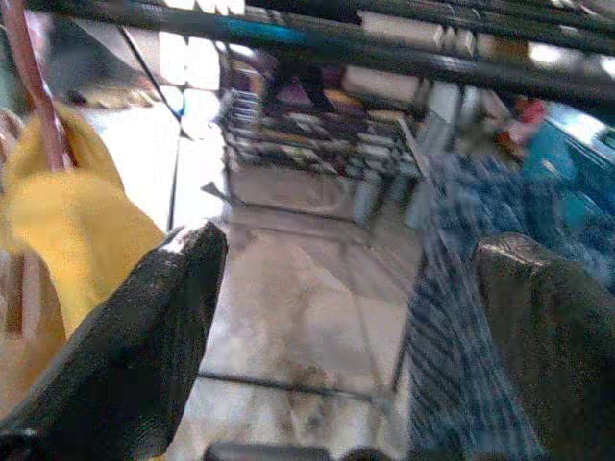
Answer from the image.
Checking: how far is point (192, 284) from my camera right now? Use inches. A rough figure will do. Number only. 3
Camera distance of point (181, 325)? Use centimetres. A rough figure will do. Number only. 7
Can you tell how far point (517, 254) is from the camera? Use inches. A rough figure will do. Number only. 3
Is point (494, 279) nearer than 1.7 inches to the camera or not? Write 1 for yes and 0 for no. 0
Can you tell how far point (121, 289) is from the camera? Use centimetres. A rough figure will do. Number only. 7
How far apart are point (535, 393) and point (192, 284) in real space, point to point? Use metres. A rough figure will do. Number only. 0.07
